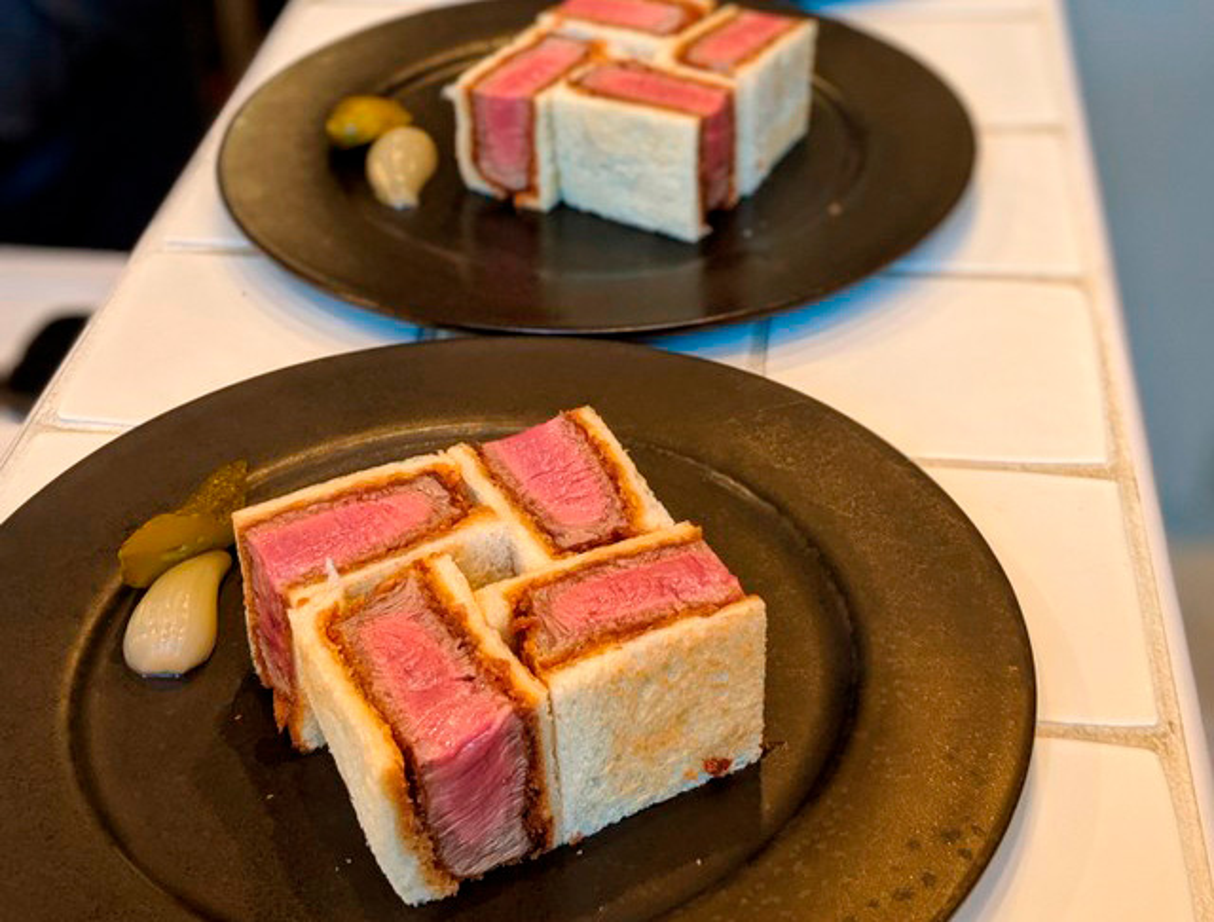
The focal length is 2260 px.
Input: Depth reading at the stack of sandwich squares at (499, 647)? (in centimeters)
Output: 48.8
Input: Distance between the white pickled vegetable at (177, 617) and the pink beef slice at (446, 727) please
(in centimeters)
Output: 8.9
Input: please estimate depth for the white pickled vegetable at (177, 617)
(in centimeters)
Output: 52.7
Input: What depth would a depth sensor at the camera report for the pink beef slice at (446, 727)? (in centimeters)
Output: 47.2
Input: Estimate depth: the sandwich half at (429, 729). (in centimeters)
Output: 47.2
Input: Is the separation between the spot at pixel (219, 663) and the camera under 43 cm?
Output: No.
